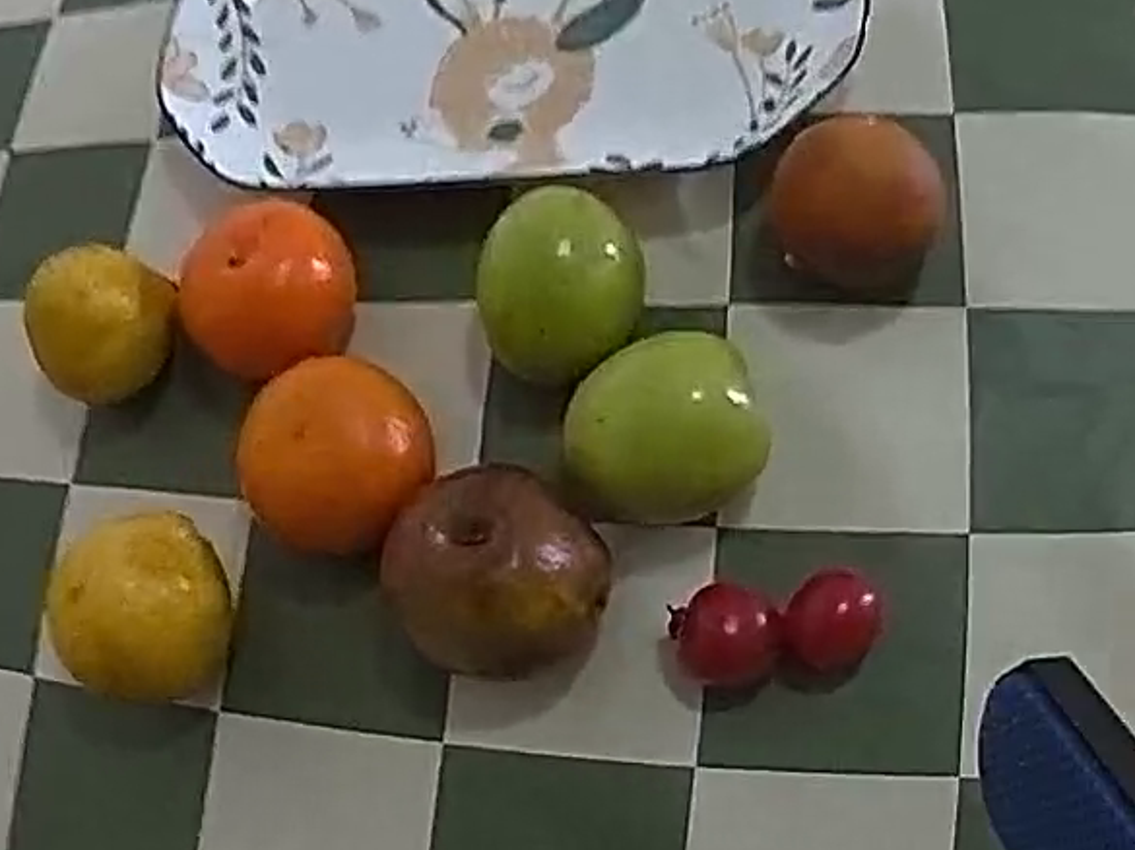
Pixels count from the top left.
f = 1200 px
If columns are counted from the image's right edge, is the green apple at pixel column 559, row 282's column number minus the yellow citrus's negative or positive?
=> negative
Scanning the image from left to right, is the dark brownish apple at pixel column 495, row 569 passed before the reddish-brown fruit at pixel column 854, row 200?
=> yes
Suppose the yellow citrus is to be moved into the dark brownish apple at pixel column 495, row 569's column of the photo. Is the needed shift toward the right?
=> yes
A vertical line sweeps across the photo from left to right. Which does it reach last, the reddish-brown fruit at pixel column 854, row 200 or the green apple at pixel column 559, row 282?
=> the reddish-brown fruit
